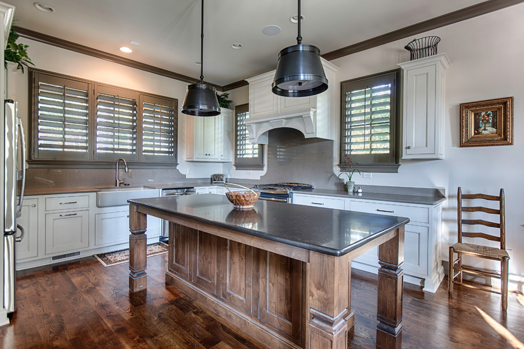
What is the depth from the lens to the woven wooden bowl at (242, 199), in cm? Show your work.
Edge pixels: (225, 195), (260, 195)
True size across the line of sight ≈ 27.4 cm
Apparent size = 260 - 225 = 35 px
Focal length ≈ 270 px
Distance from the camera = focal length · true size / apparent size = 270 · 27.4 / 35 = 211.4 cm
